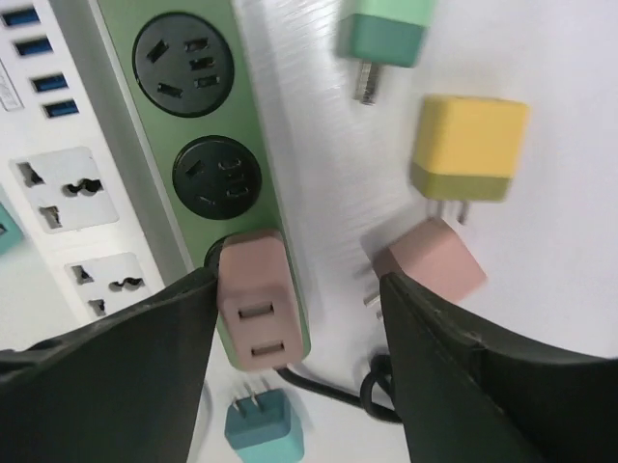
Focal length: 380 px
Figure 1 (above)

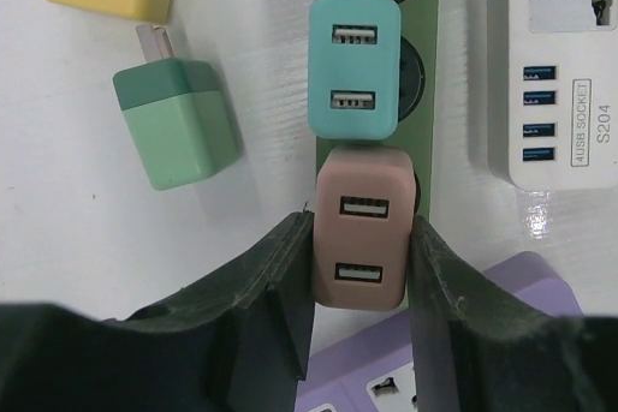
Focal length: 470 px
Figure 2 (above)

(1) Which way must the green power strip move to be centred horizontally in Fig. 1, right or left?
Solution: Right.
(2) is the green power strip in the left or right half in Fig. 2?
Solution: Right.
